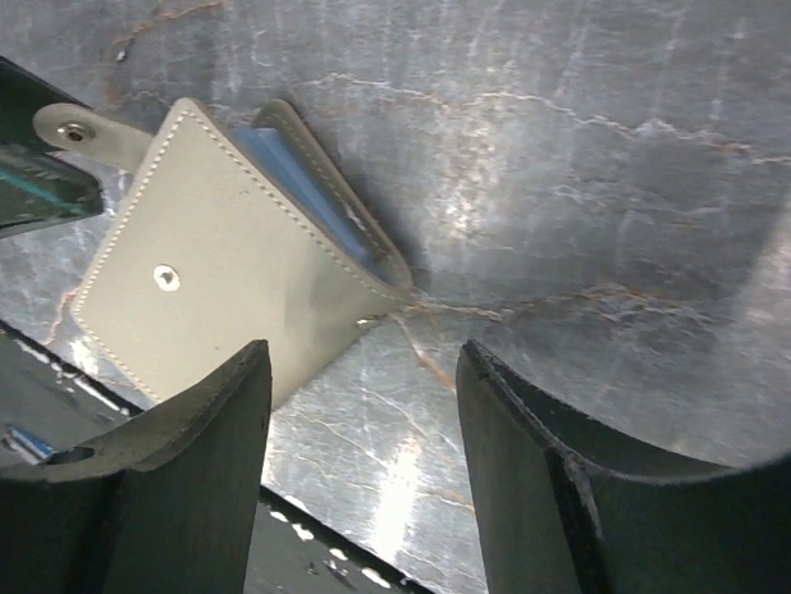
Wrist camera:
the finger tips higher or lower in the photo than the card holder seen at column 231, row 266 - Lower
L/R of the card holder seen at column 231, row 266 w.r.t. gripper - Left
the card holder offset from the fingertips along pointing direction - 2.5 centimeters
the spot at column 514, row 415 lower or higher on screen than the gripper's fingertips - Lower
